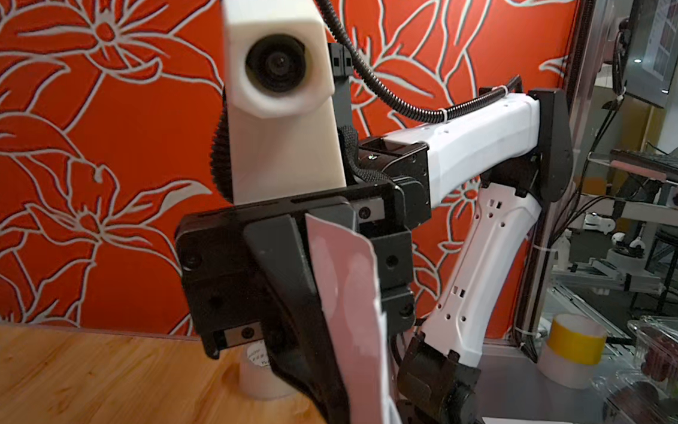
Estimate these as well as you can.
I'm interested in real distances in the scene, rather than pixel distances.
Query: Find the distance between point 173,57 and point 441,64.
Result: The direct distance between point 173,57 and point 441,64 works out to 18 inches.
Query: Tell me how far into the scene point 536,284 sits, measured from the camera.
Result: The range from the camera to point 536,284 is 30 inches.
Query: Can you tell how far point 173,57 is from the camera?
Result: The photo places point 173,57 at a depth of 28 inches.
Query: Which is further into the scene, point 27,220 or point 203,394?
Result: Of the two, point 27,220 and point 203,394, the farther is point 27,220.
